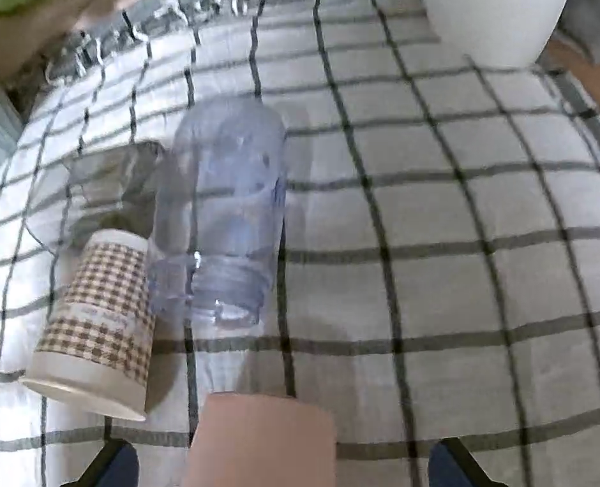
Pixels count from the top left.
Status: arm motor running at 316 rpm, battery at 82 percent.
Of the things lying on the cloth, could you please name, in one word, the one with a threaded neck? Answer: Bottle
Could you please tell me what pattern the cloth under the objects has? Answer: Dark grid lines on white
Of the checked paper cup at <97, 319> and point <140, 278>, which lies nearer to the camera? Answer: The checked paper cup at <97, 319> is in front.
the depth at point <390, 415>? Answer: Around 177 millimeters.
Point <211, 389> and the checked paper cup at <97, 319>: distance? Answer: About 73 millimeters.
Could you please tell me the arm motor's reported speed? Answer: The arm motor's reported speed is 316 rpm.
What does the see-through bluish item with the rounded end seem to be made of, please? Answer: Clear plastic
